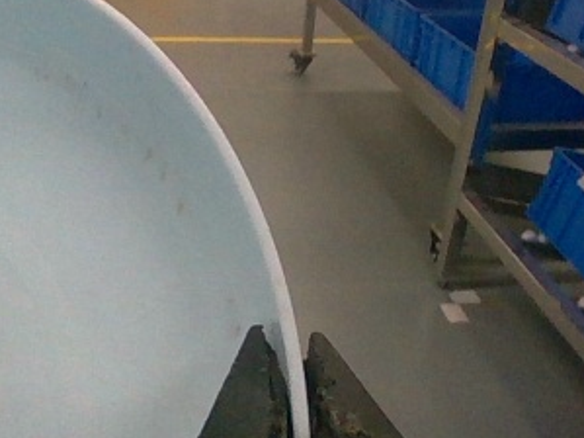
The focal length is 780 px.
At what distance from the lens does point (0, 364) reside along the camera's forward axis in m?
0.12

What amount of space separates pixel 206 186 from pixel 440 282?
1951mm

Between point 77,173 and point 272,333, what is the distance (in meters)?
0.05

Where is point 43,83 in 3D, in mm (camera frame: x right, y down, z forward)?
(-41, -22, 125)

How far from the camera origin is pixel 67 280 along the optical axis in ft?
0.39

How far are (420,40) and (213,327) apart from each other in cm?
219.4

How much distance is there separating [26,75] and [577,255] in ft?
5.35

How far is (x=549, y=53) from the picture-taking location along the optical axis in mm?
1494

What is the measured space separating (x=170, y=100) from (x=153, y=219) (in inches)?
0.74

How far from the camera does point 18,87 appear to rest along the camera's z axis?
4.99 inches

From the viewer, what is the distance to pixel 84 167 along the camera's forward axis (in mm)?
122

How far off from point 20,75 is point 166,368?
0.06m

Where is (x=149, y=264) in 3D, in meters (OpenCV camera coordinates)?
(-0.021, 0.007, 0.115)

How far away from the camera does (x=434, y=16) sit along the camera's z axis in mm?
2224

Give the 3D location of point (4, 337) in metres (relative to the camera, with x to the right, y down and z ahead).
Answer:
(-0.045, 0.019, 0.120)

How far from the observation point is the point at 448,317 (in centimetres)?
189.8

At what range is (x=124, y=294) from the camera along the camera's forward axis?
0.12 metres

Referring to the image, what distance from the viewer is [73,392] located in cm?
11.4
